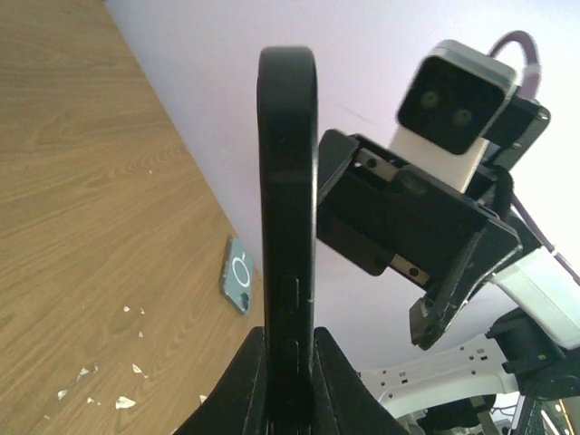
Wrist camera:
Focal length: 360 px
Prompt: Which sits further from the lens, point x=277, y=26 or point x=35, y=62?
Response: Point x=277, y=26.

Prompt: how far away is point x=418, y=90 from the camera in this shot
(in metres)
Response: 0.178 m.

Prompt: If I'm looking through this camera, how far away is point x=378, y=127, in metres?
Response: 0.674 m.

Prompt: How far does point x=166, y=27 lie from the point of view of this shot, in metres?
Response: 0.655 m.

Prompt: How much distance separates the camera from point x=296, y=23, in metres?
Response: 0.629 m.

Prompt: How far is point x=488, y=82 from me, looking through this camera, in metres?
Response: 0.159 m.

